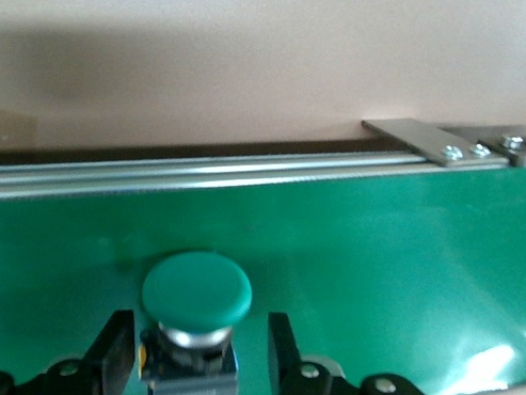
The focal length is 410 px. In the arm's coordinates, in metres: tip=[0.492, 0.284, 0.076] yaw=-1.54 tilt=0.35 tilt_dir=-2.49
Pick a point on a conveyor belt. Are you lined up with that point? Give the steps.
Conveyor belt: at (367, 281)
Going straight down, the gripper lands at: (203, 335)
Error right in the image ≈ 0.078 m
Error up in the image ≈ 0.004 m
Image right, in the arm's axes = (cos(yaw), sin(yaw)) = (cos(-1.54), sin(-1.54)) = (0.031, -1.000)
Image up, in the arm's axes = (-sin(yaw), cos(yaw)) = (1.000, 0.031)
Move = error right × image right + error up × image up = 0.078 × (0.031, -1.000) + 0.004 × (1.000, 0.031) = (0.006, -0.078) m
Goal = tip + move = (0.492, 0.284) + (0.006, -0.078) = (0.498, 0.206) m
Distance to move = √(0.006² + (-0.078)²) = 0.078 m
Lined up (within 0.02 m)? 0.078 ≥ 0.02, so no
